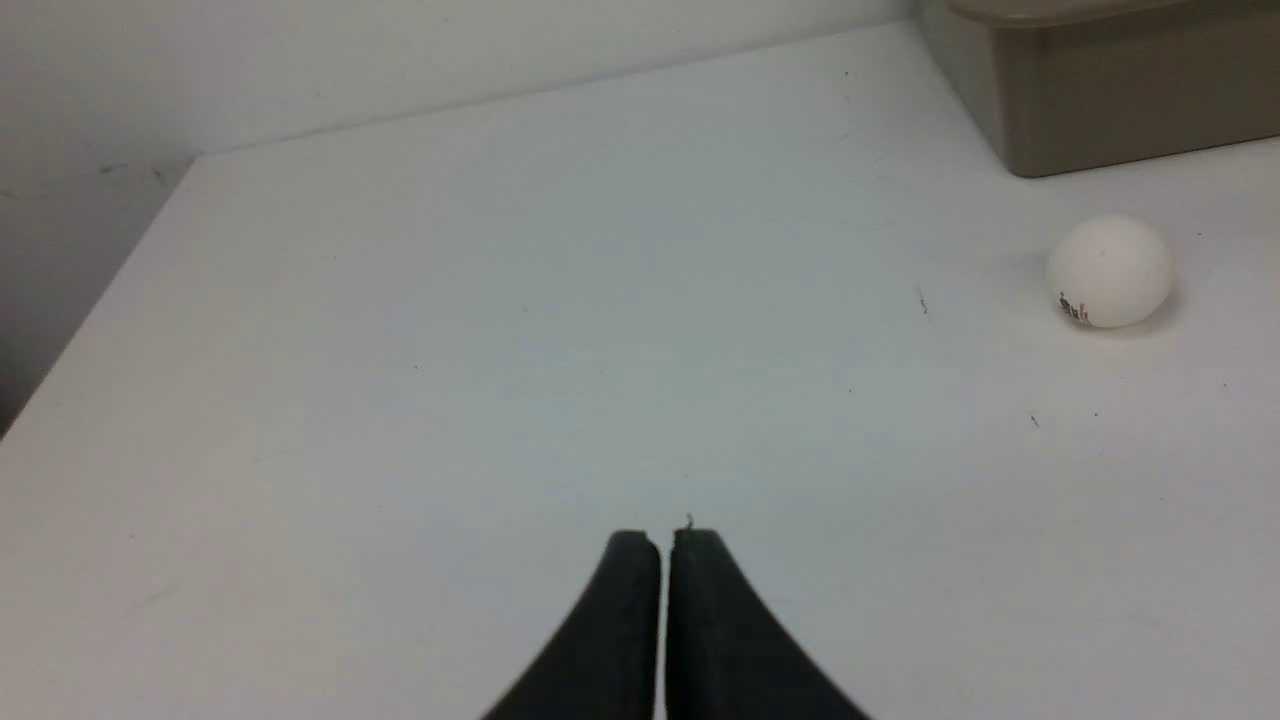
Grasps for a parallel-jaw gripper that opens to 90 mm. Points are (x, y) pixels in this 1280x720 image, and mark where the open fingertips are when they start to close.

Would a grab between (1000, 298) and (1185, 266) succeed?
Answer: Yes

